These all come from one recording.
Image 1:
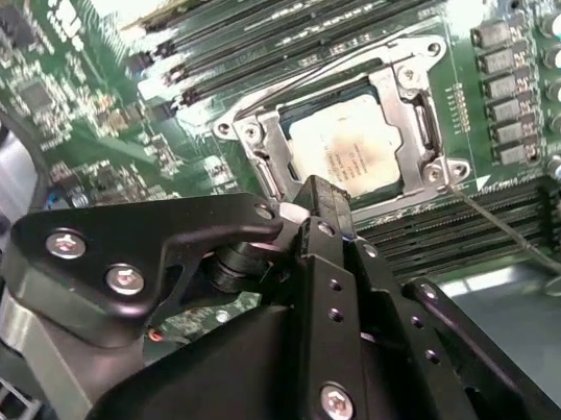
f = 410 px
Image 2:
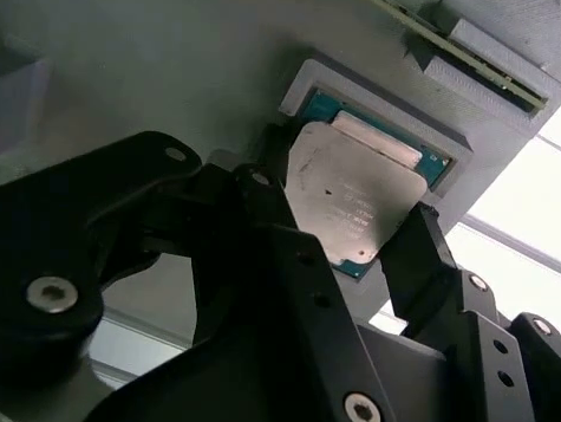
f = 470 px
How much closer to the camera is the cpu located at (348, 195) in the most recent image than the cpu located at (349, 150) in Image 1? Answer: 3.6cm
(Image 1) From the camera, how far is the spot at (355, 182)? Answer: 18.9cm
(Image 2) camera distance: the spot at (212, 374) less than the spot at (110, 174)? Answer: yes
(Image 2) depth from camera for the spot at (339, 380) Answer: 6.6cm
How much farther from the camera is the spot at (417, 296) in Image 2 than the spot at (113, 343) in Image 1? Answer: 5.9cm
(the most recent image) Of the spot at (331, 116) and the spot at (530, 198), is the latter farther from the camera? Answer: yes
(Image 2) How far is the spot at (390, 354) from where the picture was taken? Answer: 8.6cm
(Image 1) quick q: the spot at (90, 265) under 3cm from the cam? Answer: no
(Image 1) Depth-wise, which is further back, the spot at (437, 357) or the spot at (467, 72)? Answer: the spot at (467, 72)
